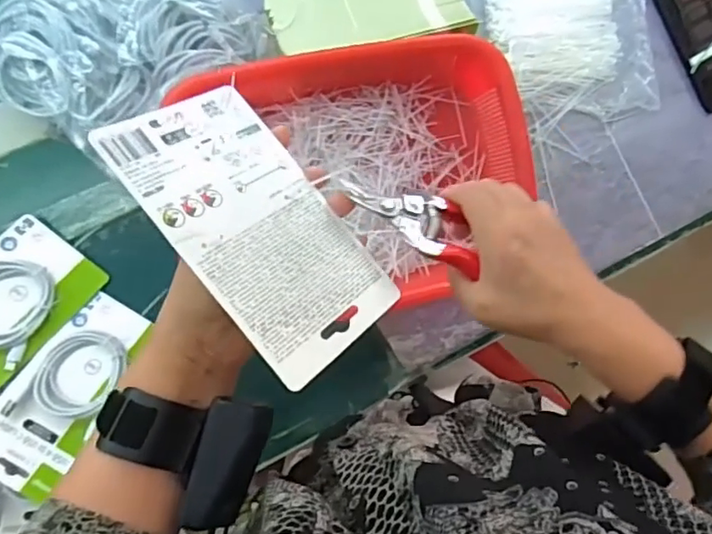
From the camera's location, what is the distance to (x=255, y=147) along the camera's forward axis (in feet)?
1.21

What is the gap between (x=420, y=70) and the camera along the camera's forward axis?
55.4 cm

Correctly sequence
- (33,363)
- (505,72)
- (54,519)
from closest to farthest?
(54,519) < (505,72) < (33,363)

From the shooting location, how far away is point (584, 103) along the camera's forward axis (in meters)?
0.60

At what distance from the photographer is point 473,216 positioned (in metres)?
0.36

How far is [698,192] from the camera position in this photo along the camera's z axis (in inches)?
24.04

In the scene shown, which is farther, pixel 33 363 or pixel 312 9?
pixel 33 363

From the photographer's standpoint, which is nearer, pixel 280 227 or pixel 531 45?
pixel 280 227

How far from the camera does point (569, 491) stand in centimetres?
23.9

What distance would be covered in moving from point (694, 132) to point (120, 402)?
64.5 centimetres

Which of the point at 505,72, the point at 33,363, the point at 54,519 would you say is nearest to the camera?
the point at 54,519

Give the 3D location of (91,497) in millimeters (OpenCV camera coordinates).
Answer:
(-136, 120, 327)

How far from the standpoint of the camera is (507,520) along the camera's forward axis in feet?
0.78

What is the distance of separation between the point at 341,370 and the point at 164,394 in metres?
0.29

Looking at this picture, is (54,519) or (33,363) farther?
(33,363)

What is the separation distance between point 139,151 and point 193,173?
3.0 centimetres

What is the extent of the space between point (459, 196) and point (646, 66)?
38.8 cm

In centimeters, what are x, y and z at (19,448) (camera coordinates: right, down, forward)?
(-30.8, 16.6, 58.4)

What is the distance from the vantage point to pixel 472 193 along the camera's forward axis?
37.6cm

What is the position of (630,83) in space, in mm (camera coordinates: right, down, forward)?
(315, -210, 594)

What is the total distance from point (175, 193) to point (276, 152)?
0.07 meters

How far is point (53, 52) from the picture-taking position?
1.783 ft

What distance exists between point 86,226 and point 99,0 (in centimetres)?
22.3
